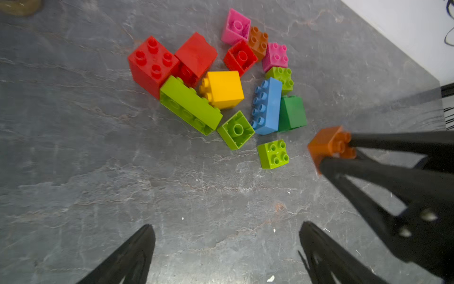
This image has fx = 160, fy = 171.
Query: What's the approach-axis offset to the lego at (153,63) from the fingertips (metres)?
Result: 0.093 metres
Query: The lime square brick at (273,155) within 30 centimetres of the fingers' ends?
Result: Yes
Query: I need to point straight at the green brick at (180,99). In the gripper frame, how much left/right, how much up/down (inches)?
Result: Left: 1.7 inches, up: 2.1 inches
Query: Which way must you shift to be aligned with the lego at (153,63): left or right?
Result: Left
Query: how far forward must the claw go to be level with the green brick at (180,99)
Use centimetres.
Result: 9.5 centimetres
